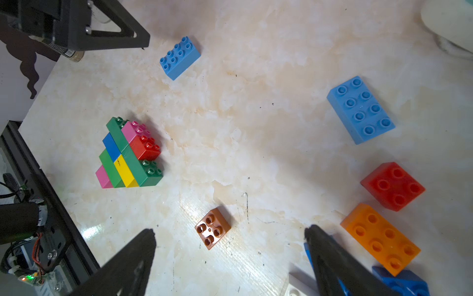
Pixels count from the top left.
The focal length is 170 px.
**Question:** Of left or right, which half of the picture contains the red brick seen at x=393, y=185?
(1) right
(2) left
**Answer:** 1

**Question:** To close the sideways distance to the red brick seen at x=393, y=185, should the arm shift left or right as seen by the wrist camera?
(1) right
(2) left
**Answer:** 1

